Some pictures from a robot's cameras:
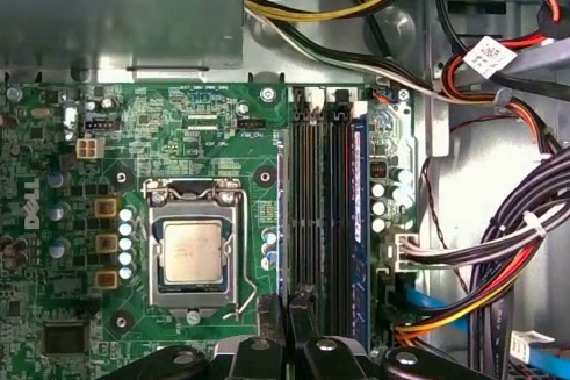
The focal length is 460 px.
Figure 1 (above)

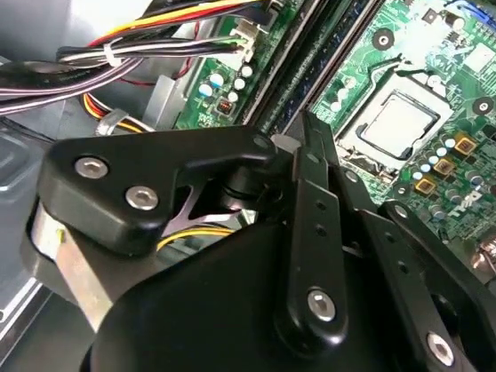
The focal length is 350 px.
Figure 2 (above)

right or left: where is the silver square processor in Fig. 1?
left
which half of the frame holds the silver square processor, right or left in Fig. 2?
right
